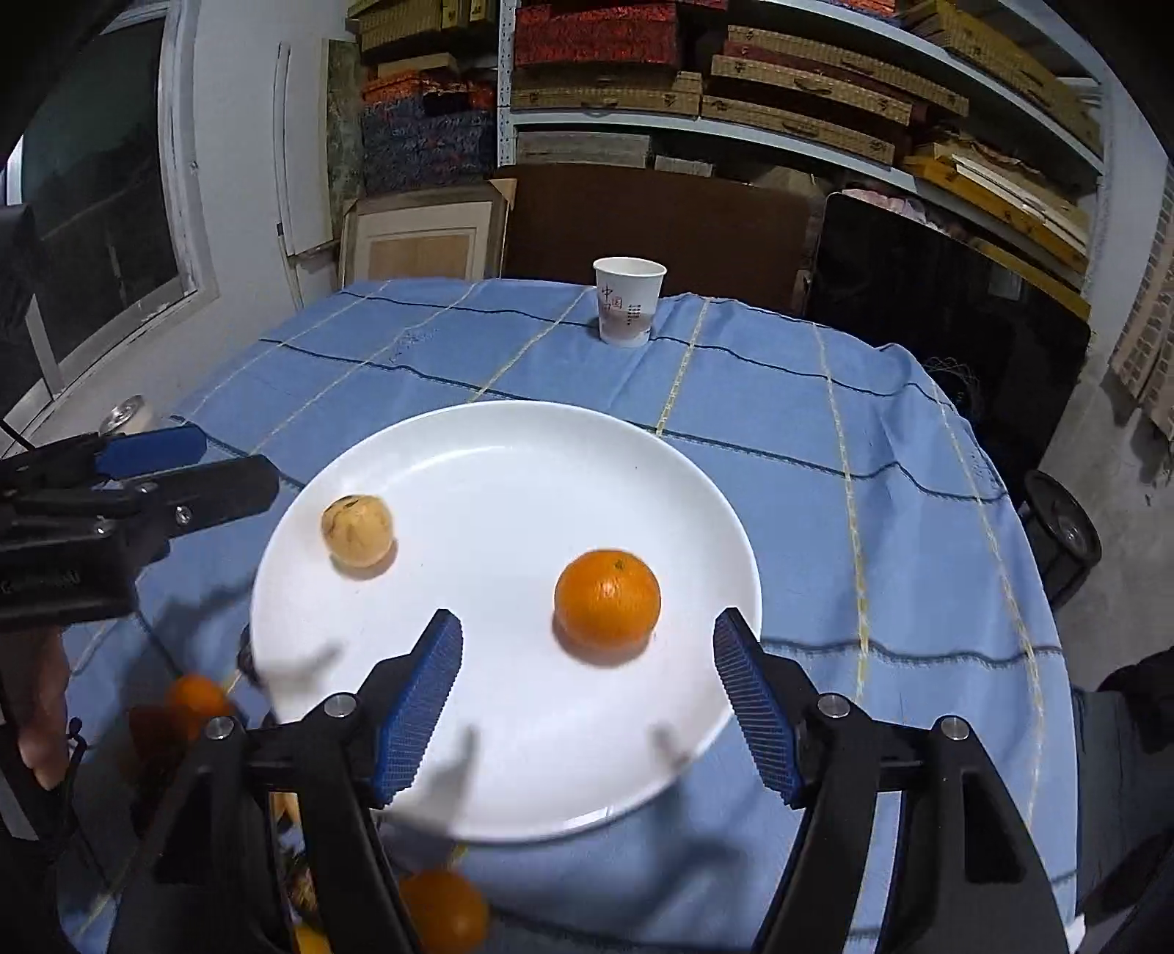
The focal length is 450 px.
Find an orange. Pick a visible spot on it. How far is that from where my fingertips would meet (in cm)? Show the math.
Where the fingertips would meet: at (593, 624), depth ≈ 12.9 cm
Orange: at (607, 600), depth ≈ 18.3 cm
Forward = object depth - fingertip depth = 18.3 - 12.9 = 5.4 cm
Right of the fingertips ≈ 0.6 cm
Down from the fingertips ≈ 0.5 cm
Total distance = sqrt(forward^2 + right^2 + down^2) = sqrt(5.4^2 + 0.6^2 + 0.5^2) = 5.5 cm
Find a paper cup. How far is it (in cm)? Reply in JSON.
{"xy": [626, 299], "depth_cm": 40.8}
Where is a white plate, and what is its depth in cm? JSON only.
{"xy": [513, 778], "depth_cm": 15.8}
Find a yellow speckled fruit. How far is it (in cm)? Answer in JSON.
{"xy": [357, 530], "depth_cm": 20.5}
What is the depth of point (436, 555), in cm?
24.1
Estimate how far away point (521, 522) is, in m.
0.26
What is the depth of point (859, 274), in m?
0.90
